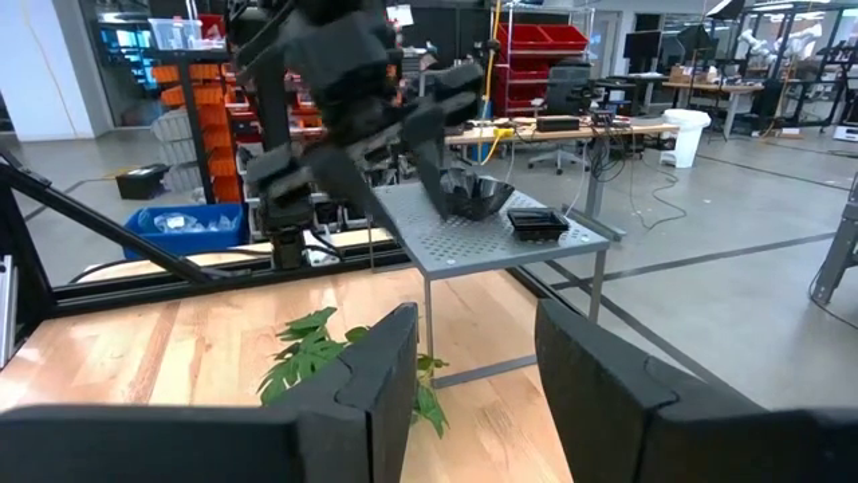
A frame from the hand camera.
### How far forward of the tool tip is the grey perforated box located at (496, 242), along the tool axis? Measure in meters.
0.384 m

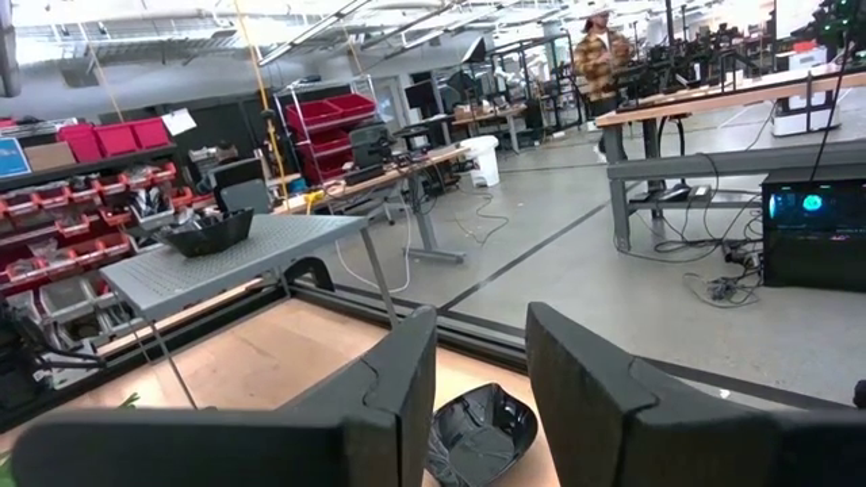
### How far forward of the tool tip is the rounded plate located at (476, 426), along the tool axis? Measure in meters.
0.159 m

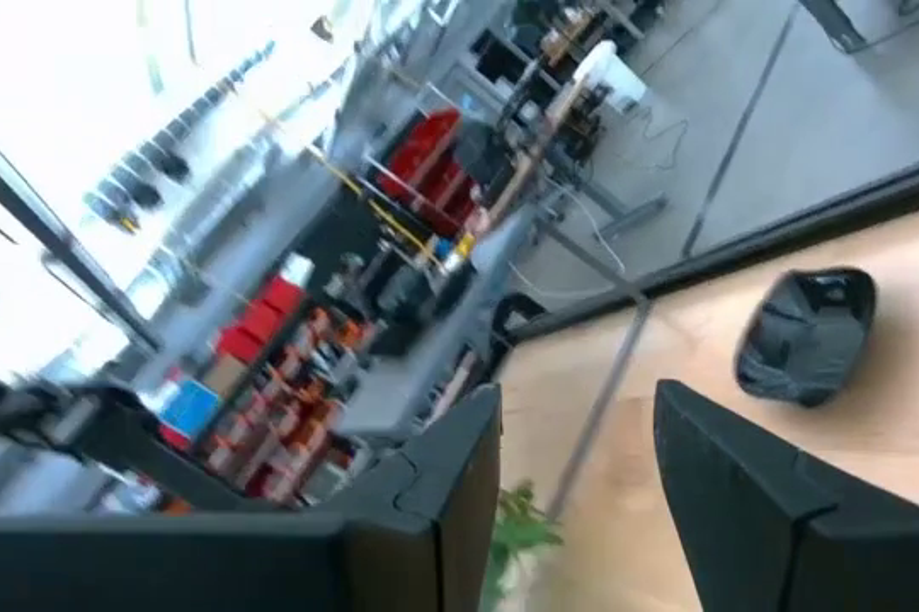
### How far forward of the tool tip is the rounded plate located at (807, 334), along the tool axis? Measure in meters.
0.182 m

